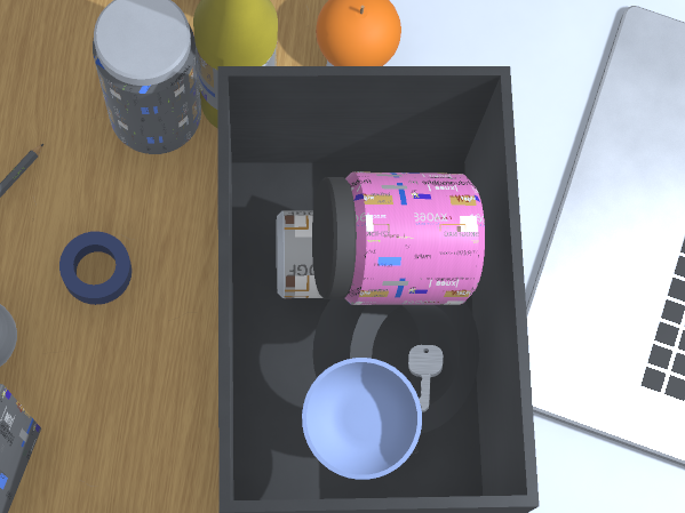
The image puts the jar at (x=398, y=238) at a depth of 874 mm.
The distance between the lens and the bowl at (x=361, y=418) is 932 mm.
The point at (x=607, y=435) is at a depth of 1042 mm.
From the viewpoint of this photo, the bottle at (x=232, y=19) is 939 mm away.
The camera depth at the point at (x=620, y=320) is 1067 mm.
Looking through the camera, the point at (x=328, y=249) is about 887 mm away.
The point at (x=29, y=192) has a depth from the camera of 1077 mm.
